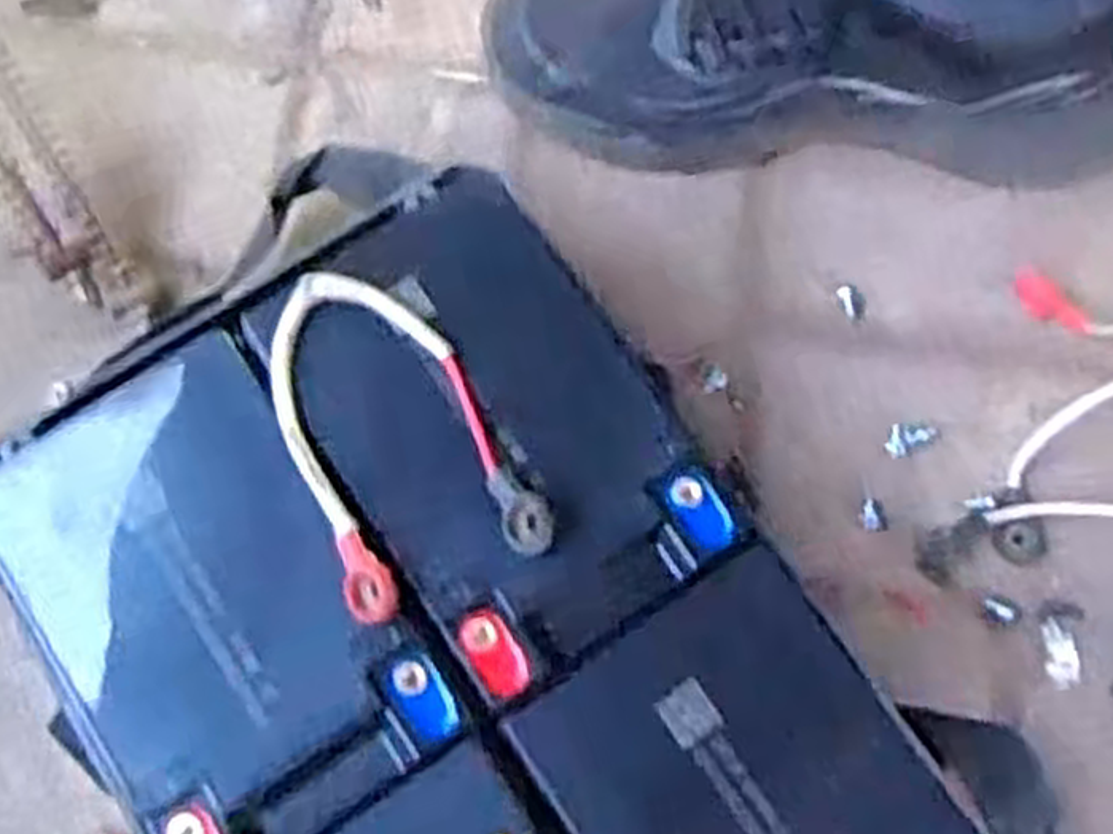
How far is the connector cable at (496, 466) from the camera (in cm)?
39.1
